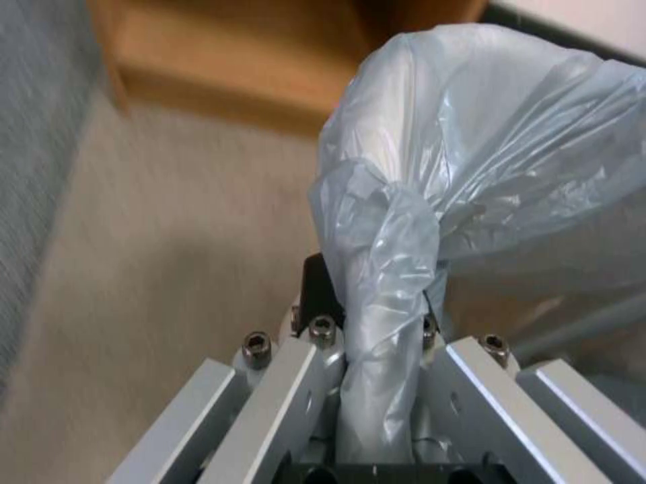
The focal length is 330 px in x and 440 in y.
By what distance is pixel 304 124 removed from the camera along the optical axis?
463 mm

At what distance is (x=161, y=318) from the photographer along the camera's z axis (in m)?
0.36

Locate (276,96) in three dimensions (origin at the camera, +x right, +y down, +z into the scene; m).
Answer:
(-0.060, -0.141, 0.424)

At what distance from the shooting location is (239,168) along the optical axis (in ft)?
1.48

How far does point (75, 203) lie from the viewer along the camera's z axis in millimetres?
377

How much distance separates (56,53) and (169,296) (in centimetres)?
30.1

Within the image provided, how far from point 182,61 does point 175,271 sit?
0.19m

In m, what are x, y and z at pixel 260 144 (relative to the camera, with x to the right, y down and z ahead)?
(-0.089, -0.105, 0.471)

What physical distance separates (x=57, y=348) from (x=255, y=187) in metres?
0.25

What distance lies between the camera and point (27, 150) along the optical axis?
38.2 centimetres

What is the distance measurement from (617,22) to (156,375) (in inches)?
42.24

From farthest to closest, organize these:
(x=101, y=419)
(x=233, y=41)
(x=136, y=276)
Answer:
1. (x=233, y=41)
2. (x=136, y=276)
3. (x=101, y=419)

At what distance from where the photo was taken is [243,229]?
16.75 inches

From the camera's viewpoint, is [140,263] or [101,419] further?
[140,263]

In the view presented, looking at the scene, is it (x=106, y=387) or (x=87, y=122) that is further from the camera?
(x=87, y=122)

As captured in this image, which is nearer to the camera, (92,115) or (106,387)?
(106,387)

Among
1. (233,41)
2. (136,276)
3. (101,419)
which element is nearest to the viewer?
(101,419)

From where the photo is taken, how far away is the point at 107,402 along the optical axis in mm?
325

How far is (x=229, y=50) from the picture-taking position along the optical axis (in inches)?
16.70

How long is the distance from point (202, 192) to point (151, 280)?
10.3cm

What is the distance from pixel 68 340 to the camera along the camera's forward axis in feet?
1.09

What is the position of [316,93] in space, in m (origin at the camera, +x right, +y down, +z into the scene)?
(-0.009, -0.151, 0.444)

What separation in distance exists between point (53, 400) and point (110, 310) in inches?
3.05
